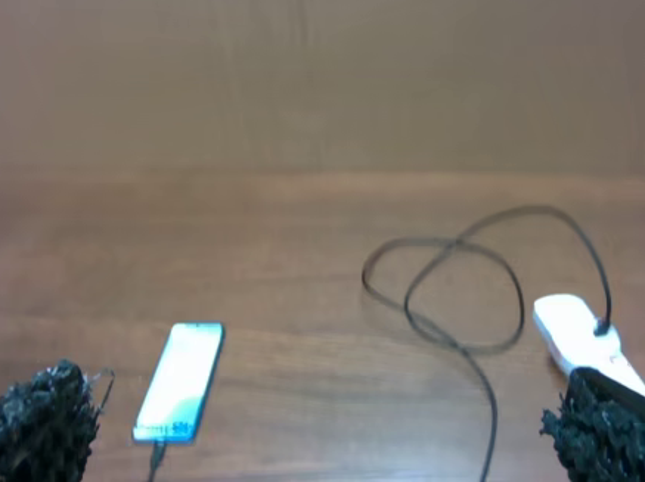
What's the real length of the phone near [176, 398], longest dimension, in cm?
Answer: roughly 16cm
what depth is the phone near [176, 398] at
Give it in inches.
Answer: roughly 23in
